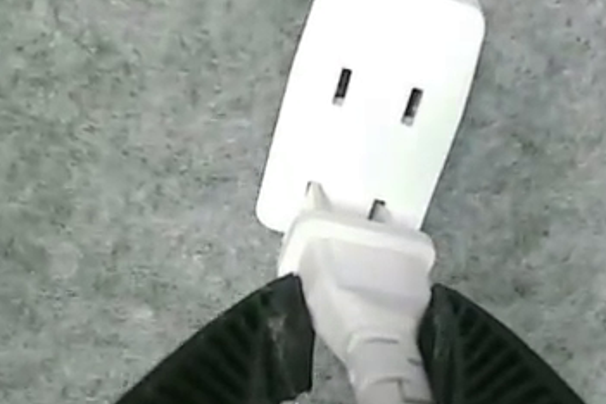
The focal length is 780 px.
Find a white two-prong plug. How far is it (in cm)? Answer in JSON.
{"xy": [356, 275], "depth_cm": 12.2}
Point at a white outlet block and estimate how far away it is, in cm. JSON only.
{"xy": [380, 76], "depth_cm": 12.7}
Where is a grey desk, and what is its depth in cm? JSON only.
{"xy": [47, 25], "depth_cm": 13.1}
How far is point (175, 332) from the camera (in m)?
0.160
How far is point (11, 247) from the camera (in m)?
0.150
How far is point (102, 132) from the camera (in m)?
0.140
